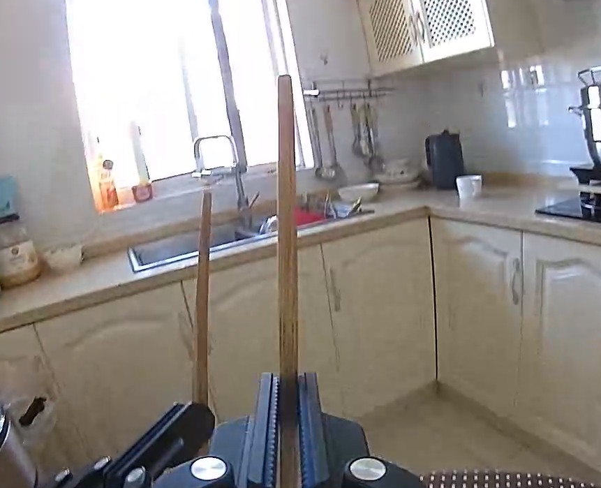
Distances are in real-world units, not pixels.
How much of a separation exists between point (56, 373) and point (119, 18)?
153.0 centimetres

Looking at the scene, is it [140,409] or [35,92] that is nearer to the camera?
[140,409]

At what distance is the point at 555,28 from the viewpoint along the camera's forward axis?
4.512ft

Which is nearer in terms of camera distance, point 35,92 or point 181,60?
point 35,92

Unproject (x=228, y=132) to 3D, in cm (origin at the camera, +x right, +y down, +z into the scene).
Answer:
(-32.4, -51.6, 191.2)

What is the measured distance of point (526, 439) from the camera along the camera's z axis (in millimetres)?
1243

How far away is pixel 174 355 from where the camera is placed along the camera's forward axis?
46.75 inches

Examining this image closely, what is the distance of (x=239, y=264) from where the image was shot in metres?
1.248

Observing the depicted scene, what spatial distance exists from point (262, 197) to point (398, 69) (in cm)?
89.1

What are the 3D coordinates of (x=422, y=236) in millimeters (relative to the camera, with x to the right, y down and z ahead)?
(444, -33, 1526)

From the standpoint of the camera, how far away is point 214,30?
1.842m

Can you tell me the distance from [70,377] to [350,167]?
1551 mm

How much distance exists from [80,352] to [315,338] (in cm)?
73.7

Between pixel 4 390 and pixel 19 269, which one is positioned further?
pixel 19 269

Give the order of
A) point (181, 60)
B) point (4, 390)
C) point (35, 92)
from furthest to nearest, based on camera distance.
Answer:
1. point (181, 60)
2. point (35, 92)
3. point (4, 390)

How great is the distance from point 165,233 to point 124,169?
1.096 feet

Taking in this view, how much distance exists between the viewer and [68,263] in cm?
139.0

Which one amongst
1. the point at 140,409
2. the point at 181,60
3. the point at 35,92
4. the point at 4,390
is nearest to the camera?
the point at 4,390

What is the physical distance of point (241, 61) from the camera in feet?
6.359

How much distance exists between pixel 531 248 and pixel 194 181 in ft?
4.439

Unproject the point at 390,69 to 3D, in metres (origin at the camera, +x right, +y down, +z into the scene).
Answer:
(0.436, -0.852, 1.941)

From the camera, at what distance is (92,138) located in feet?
5.312

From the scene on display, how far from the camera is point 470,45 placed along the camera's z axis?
4.899 feet
